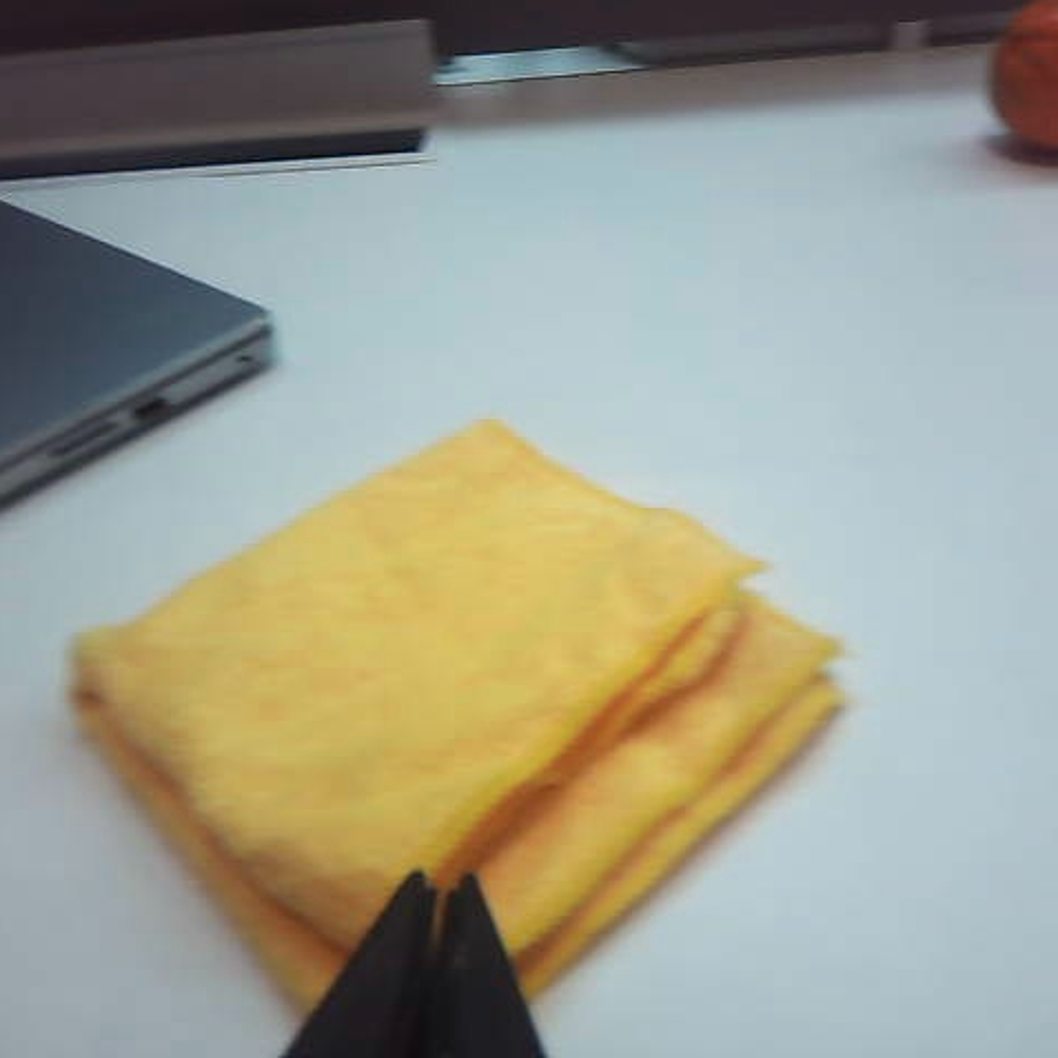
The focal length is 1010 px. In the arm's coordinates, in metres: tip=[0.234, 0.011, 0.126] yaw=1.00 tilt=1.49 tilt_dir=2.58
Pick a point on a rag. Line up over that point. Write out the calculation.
Rag: at (462, 693)
Going straight down, the gripper lands: below the picture
Gap right in the picture ≈ -0.019 m
Gap up in the picture ≈ 0.117 m
Picture right, in the arm's axes = (cos(yaw), sin(yaw)) = (cos(1.00), sin(1.00)) = (0.540, 0.841)
Picture up, in the arm's axes = (-sin(yaw), cos(yaw)) = (-0.841, 0.540)
Move = gap right * picture right + gap up * picture up = -0.019 * (0.540, 0.841) + 0.117 * (-0.841, 0.540) = (-0.109, 0.047) m
Target = tip + move = (0.234, 0.011) + (-0.109, 0.047) = (0.125, 0.058) m
Distance to move = sqrt((-0.109)^2 + 0.047^2) = 0.119 m
Lined up already (within 0.02 m)? 0.119 >= 0.02, so no
